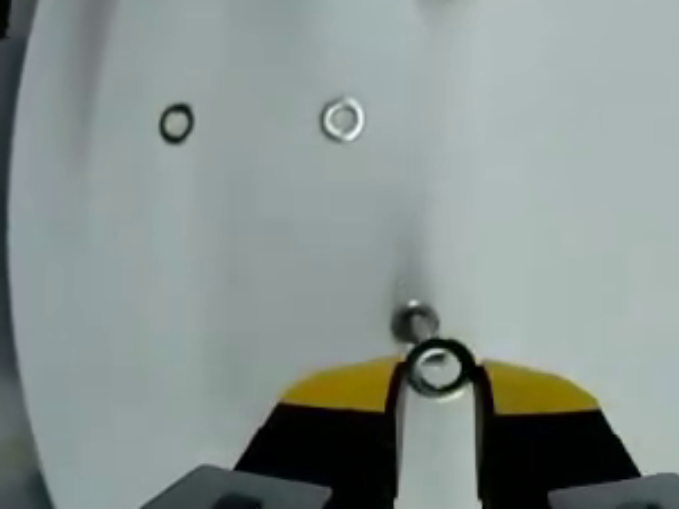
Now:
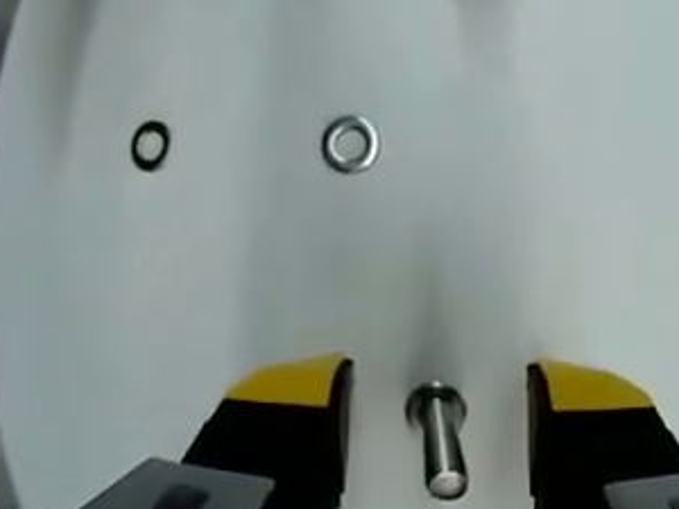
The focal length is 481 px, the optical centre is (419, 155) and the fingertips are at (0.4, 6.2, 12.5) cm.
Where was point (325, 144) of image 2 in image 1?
[322, 119]
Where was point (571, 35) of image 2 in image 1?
[513, 35]
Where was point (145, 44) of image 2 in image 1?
[164, 38]
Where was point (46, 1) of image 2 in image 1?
out of view
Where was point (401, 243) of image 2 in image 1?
[384, 207]
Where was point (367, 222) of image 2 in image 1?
[356, 189]
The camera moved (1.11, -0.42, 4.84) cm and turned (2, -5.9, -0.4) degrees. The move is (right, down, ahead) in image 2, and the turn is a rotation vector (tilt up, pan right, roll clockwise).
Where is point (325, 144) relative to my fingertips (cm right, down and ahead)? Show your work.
In image 1: (322, 119)
Lens distortion: small
Without the rotation = (322, 119) rotated by (-2, 5.9, 0.4) degrees = (373, 136)
Parallax in x = 373 - 325 = 48 px
Pixels from centre = 373 - 419 = -46 px
Depth = (focal length · move right - pixels from centre · move ahead) / parallax = (481 · 1.11 - (-46) · 4.84) / 48 = (533.91 - (-222.64)) / 48 = 756.55 / 48 = 15.8 cm
Right of the camera = (x - centre x) · depth / focal length = (325 - 419) · 15.8 / 481 = -3.1 cm
Down from the camera = (y - centre y) · depth / focal length = (144 - 155) · 15.8 / 481 = -0.4 cm
From the fingertips = (right, down, depth) - fingertips = (-3.1, -0.4, 15.8) - (0.4, 6.2, 12.5) = (-3.5, -6.6, 3.3) cm
Would closing now pinch that exact spot? no
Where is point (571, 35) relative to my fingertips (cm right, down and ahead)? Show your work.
In image 1: (513, 35)
Lens distortion: too large to triangulate
Depth by eye ≈ 17.1 cm
Right of the camera ≈ 5.7 cm
Down from the camera ≈ -4.5 cm
From the fingertips = (right, down, depth) - fingertips = (5.7, -4.5, 17.1) - (0.4, 6.2, 12.5) = (5.3, -10.7, 4.6) cm
Would closing now pinch that exact spot? no
